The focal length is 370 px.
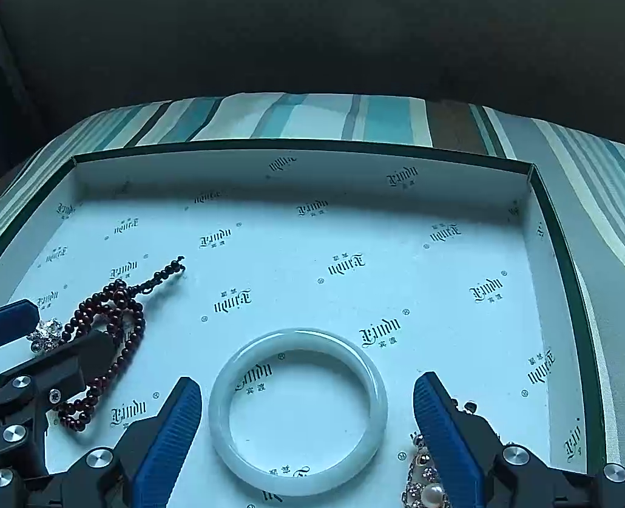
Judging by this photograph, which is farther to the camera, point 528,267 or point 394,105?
point 394,105

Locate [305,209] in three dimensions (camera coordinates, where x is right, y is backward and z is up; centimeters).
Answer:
(-0.4, -22.0, 2.6)

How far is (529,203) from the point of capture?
185mm

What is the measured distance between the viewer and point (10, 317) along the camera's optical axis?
140 millimetres

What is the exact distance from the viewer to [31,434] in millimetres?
68

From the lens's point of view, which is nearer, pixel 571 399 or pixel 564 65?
pixel 571 399

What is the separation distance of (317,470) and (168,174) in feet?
0.681

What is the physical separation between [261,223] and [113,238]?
0.102 m

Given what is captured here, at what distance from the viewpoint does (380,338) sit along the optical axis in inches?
6.19

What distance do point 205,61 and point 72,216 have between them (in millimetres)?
465

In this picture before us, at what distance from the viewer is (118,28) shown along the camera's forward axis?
21.46 inches

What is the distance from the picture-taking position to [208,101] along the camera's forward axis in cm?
40.0

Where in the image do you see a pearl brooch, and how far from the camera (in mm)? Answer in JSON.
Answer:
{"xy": [428, 498], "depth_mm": 101}

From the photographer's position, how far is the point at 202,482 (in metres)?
0.119

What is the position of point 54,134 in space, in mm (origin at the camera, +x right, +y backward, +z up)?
(-642, -744, 318)

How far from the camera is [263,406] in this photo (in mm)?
140

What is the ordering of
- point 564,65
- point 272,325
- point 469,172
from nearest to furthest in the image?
1. point 272,325
2. point 469,172
3. point 564,65

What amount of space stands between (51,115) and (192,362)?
2.927ft

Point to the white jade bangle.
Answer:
(298, 419)
